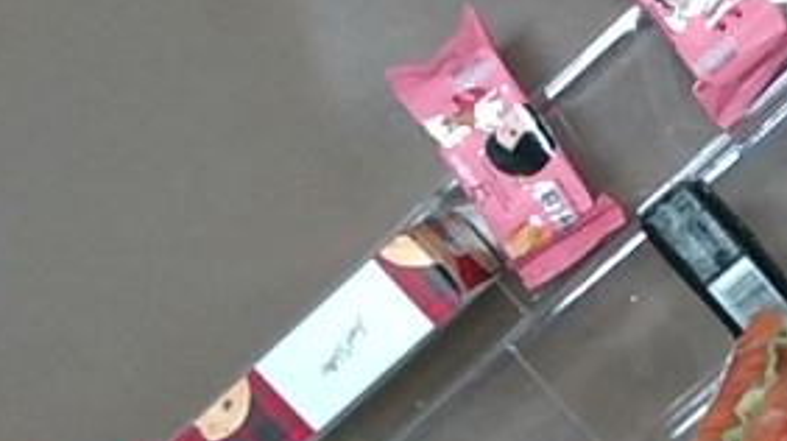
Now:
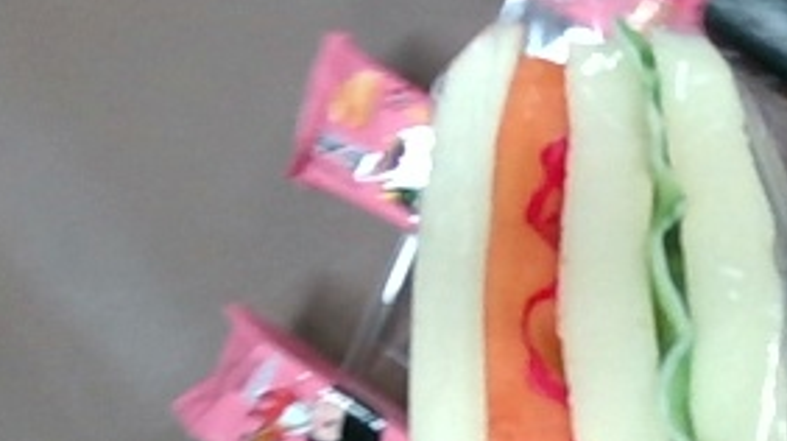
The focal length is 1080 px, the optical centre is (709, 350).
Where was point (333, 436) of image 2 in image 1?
[510, 144]
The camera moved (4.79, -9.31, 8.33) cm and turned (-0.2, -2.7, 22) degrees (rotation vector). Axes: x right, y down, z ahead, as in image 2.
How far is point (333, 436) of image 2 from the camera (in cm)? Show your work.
In image 1: (510, 144)
Lens distortion: small
Corrected for the turn = (510, 144) rotated by (0.2, 2.7, -22) degrees = (498, 221)
Disparity in y = 221 - 436 = -215 px
Pixels from centre = 221 - 350 = -129 px
Depth = (focal length * move down - pixels from centre * move ahead) / disparity = (1080 * (-9.31) - (-129) * 8.33) / (-215) = (-10054.8 - (-1074.57)) / (-215) = -8980.23 / (-215) = 41.8 cm
